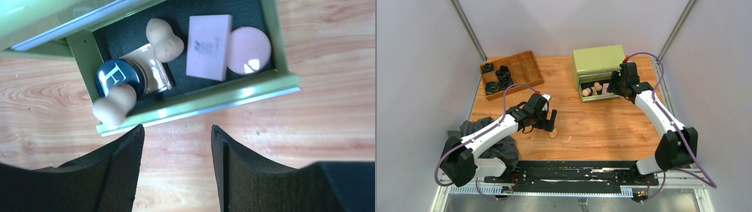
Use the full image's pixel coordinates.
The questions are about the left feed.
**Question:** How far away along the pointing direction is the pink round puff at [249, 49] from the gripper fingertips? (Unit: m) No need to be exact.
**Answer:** 0.11 metres

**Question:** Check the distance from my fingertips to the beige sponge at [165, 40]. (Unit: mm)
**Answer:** 122 millimetres

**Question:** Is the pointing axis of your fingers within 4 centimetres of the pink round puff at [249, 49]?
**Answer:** no

